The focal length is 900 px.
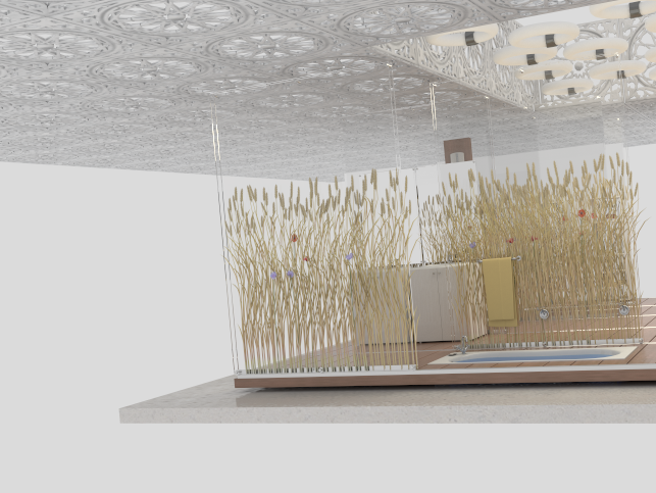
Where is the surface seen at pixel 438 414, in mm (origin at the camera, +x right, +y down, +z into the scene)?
(830, 1269, 6770)

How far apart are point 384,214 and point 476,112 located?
163 centimetres

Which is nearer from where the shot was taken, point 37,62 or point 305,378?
point 37,62

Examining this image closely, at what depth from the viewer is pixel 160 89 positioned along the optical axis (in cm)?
902

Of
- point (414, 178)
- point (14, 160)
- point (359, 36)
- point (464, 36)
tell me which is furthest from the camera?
point (14, 160)

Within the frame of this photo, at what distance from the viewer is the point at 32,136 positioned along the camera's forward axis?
37.5ft

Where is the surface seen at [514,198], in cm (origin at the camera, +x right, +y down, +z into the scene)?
(175, -45, 839)

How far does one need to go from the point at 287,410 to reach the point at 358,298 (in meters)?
1.15

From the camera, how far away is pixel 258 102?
26.8ft

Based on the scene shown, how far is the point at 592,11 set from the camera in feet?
26.4

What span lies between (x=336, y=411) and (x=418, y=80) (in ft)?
13.2

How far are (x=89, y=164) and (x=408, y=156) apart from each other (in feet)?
22.2

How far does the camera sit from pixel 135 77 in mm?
8384

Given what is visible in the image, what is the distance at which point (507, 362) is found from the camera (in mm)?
7526

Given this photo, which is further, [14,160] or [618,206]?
[14,160]

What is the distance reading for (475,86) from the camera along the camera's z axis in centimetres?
853

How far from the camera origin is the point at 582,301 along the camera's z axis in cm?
814

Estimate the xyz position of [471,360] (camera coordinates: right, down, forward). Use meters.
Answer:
(1.31, 1.04, 8.18)

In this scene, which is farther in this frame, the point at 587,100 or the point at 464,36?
the point at 464,36

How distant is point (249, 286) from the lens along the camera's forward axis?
327 inches

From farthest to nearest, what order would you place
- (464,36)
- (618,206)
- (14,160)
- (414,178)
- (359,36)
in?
1. (14,160)
2. (414,178)
3. (464,36)
4. (618,206)
5. (359,36)

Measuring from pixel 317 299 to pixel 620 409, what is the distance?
287 centimetres

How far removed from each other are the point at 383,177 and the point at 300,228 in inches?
35.8
